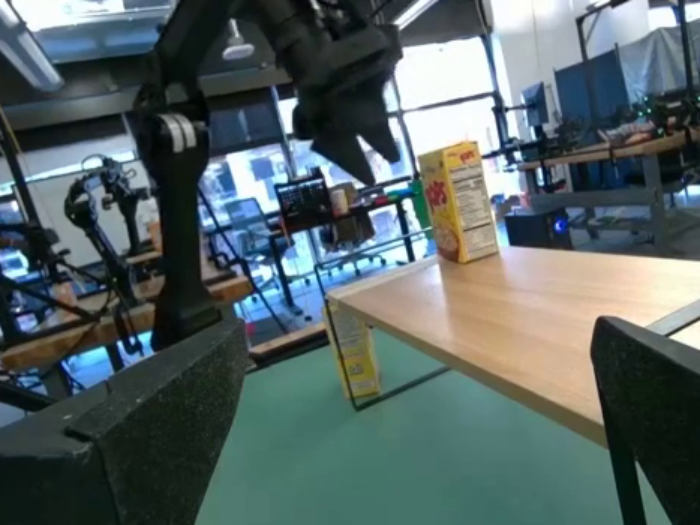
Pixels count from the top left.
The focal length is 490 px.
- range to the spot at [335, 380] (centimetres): 68.7
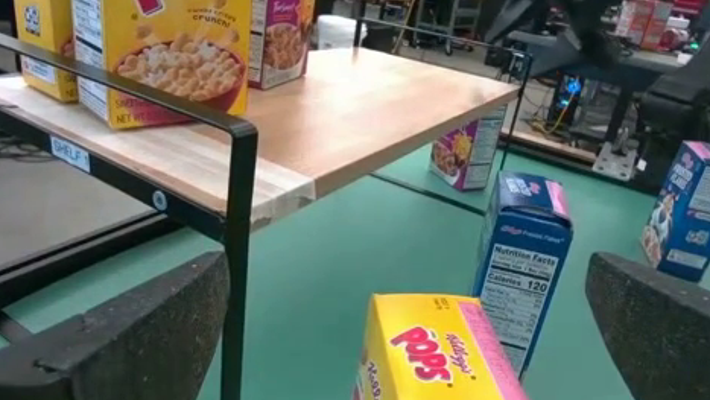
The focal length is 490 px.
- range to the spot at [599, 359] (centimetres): 35.8
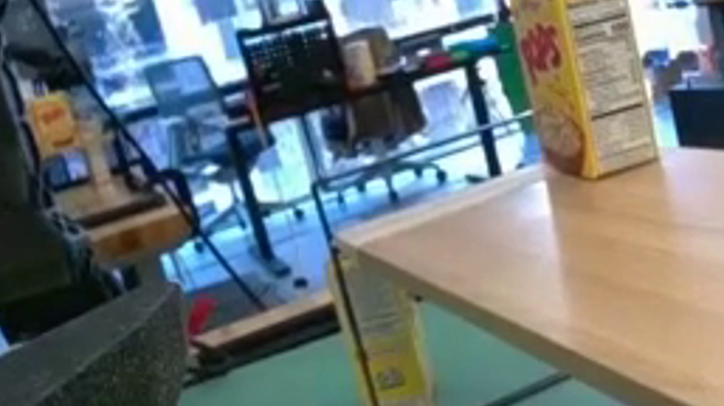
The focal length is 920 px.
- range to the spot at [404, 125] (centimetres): 480.5
